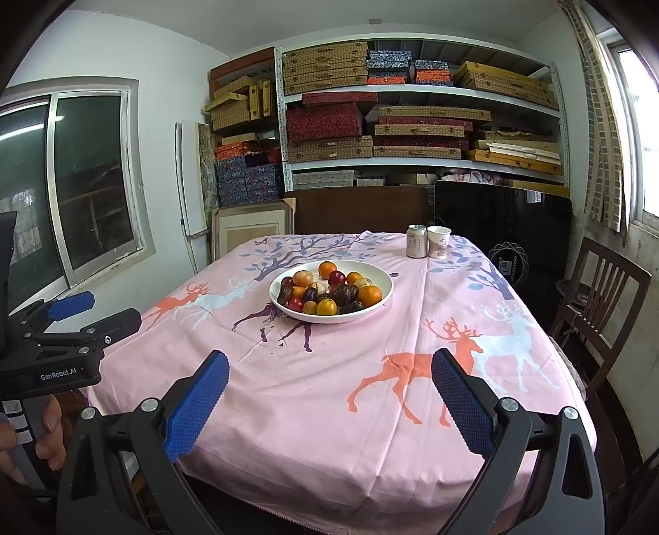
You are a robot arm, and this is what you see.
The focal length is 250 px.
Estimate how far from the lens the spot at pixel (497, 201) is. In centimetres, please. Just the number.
116.1
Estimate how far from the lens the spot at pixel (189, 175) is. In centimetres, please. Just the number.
145.0
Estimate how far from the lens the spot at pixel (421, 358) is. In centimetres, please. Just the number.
34.7
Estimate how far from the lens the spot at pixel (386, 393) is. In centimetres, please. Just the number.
29.3
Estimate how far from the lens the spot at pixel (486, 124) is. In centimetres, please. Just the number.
128.1
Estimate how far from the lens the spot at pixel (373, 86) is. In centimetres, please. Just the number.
116.8
